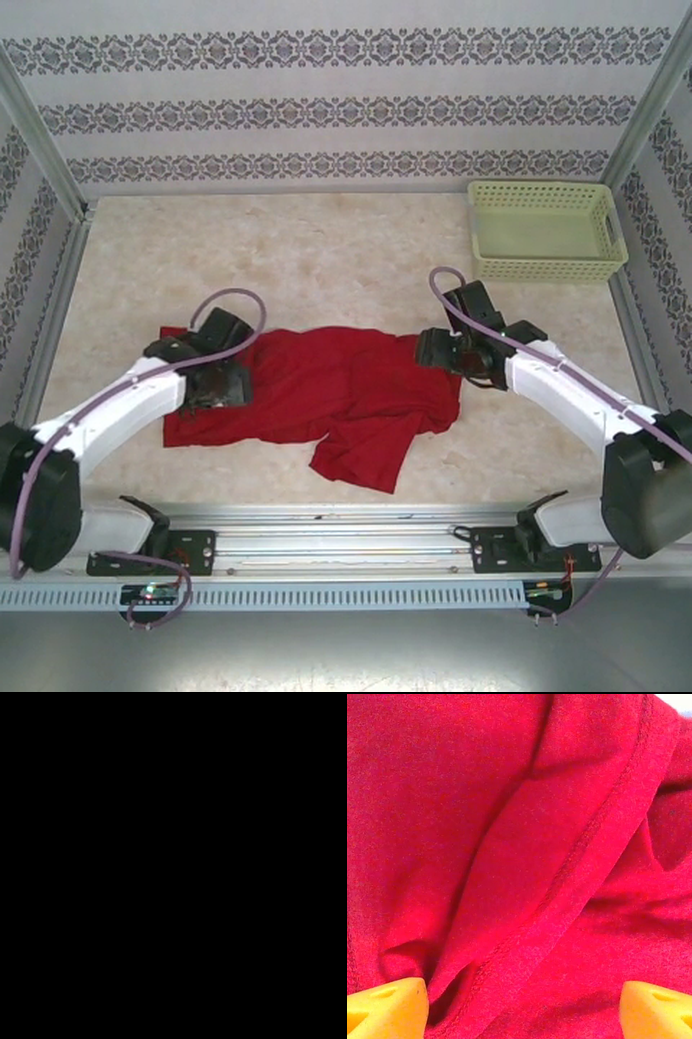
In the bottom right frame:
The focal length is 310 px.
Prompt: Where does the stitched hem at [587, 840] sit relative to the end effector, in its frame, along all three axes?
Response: Right by 1.2 in, up by 1.0 in, forward by 3.0 in

